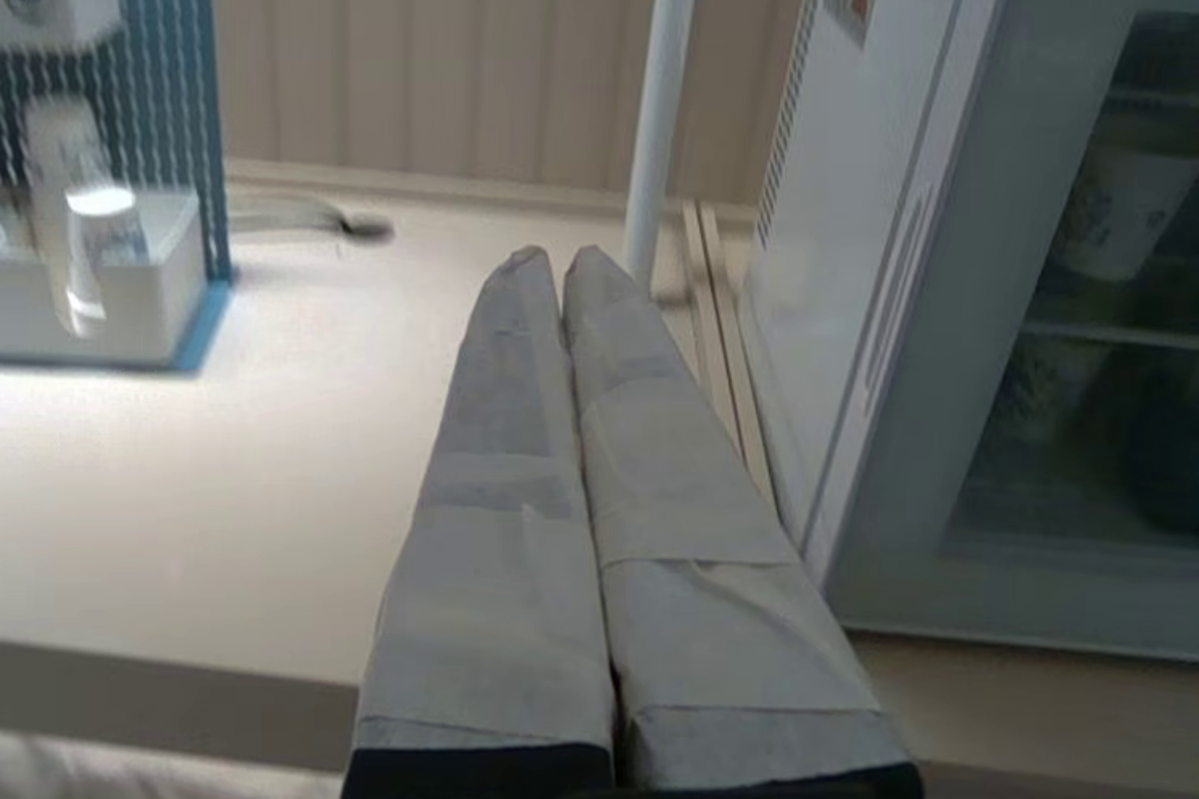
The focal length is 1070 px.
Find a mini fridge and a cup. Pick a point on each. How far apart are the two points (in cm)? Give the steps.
Mini fridge: at (1122, 292), depth ~ 69.1 cm
Cup: at (1145, 158), depth ~ 63.1 cm
Difference across the image ~ 8.0 cm
Depth difference = 69.1 - 63.1 = 6.0 cm
Straight-line distance = sqrt(difference across the image**2 + depth difference**2) = sqrt(8.0**2 + 6.0**2) = 10.0 cm
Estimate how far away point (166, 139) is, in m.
0.937
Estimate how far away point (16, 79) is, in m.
0.922
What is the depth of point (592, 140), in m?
1.181
